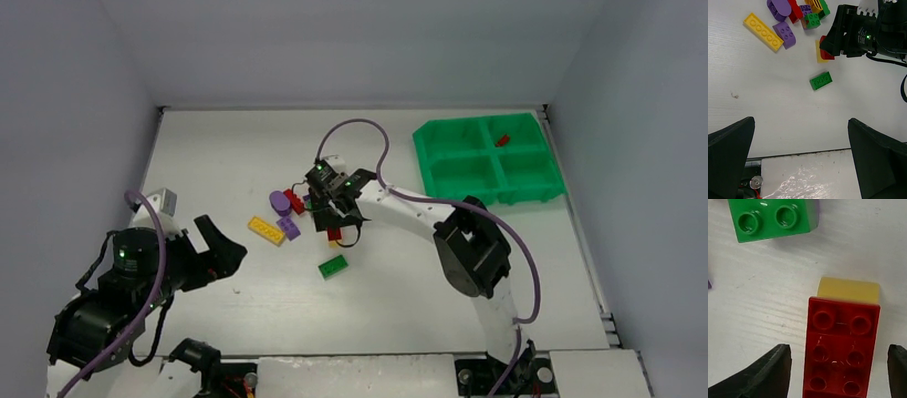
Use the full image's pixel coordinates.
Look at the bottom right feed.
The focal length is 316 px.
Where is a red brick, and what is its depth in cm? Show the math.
Location: (841, 357)
Endpoints: (805, 357), (871, 365)
Size in pixels = sqrt((871 - 805)**2 + (365 - 357)**2) = 66 px
Real size ~ 3.1 cm
Distance from the camera = focal length * real size / size in pixels = 316 * 3.1 / 66 = 14.8 cm
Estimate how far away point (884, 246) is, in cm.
16.3
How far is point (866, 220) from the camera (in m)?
0.159
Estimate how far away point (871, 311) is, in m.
0.139
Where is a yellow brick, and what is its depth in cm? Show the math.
Location: (849, 288)
Endpoints: (818, 287), (878, 294)
Size in pixels = sqrt((878 - 818)**2 + (294 - 287)**2) = 60 px
Real size ~ 3.0 cm
Distance from the camera = focal length * real size / size in pixels = 316 * 3.0 / 60 = 15.8 cm
